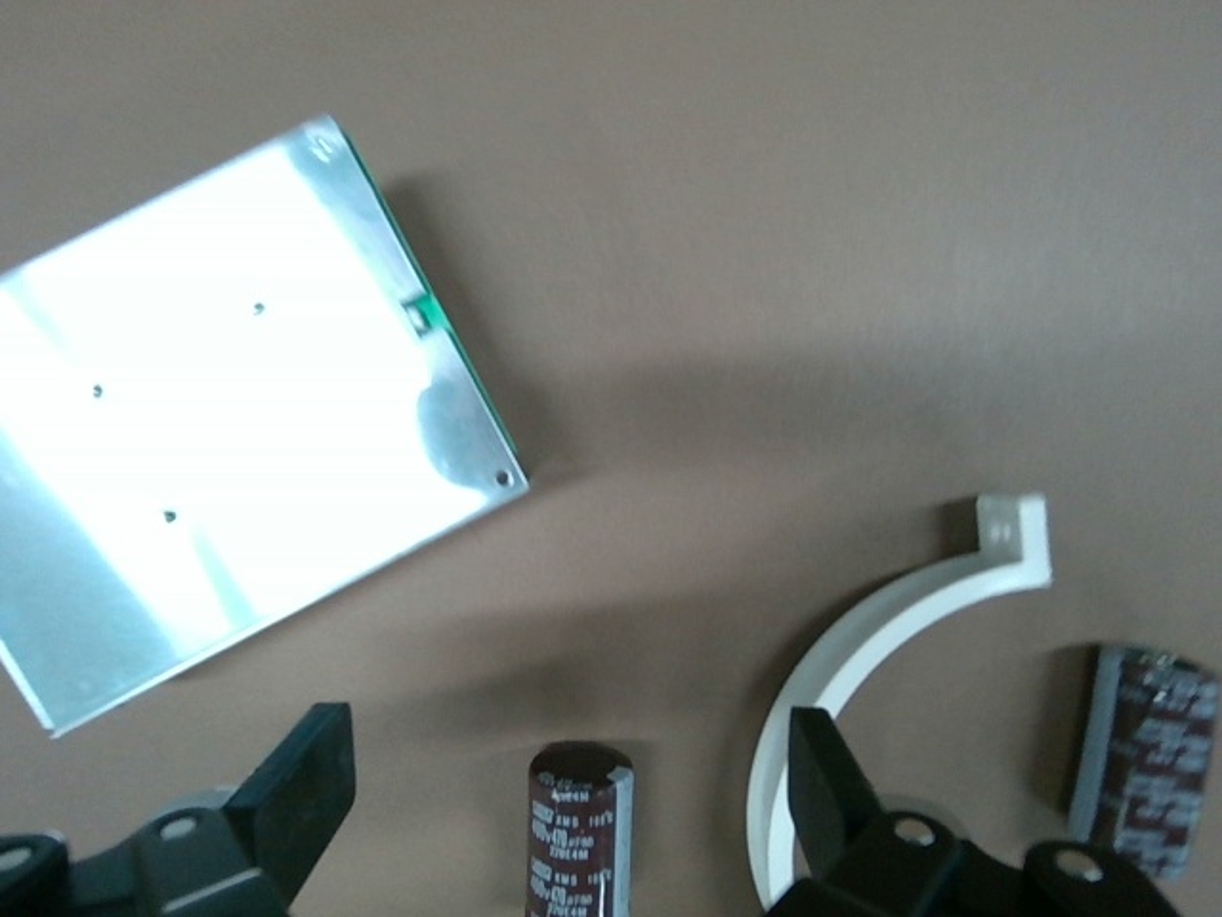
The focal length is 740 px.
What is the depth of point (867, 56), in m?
0.22
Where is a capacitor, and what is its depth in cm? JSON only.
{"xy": [579, 835], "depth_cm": 19.8}
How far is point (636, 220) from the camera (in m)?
0.22
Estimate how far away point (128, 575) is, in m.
0.17
